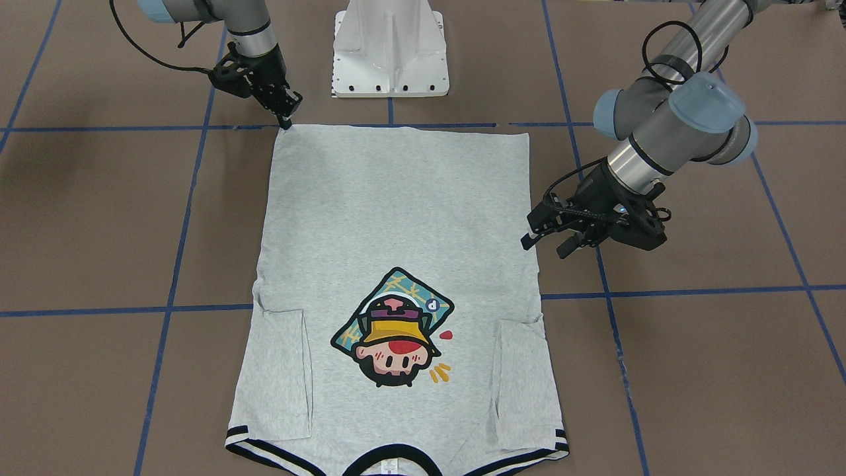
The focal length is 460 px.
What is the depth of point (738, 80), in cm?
110.8
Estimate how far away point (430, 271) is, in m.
0.853
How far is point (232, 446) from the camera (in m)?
0.714
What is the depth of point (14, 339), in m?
0.779
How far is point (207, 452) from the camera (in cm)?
72.0
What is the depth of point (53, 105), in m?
0.973
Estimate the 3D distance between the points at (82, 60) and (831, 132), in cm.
172.1
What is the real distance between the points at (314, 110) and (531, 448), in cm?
79.6
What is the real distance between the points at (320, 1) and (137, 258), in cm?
74.8
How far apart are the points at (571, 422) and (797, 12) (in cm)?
125.7
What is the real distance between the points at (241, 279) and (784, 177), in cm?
114.9
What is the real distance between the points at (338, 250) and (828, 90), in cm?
123.4
